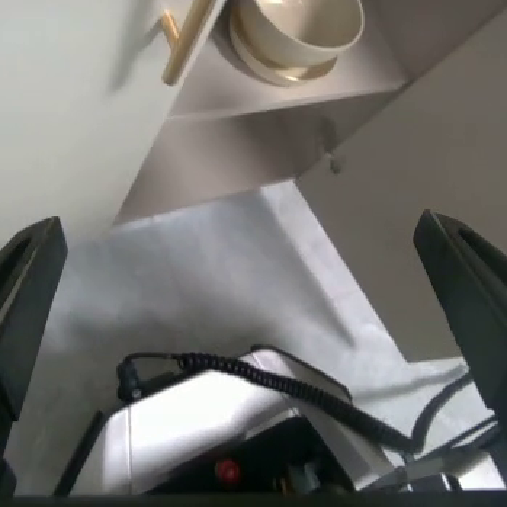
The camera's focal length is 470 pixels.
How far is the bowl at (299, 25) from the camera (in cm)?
52.9
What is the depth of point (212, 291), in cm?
87.3
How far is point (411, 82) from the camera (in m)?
0.611
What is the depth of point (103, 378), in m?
0.774
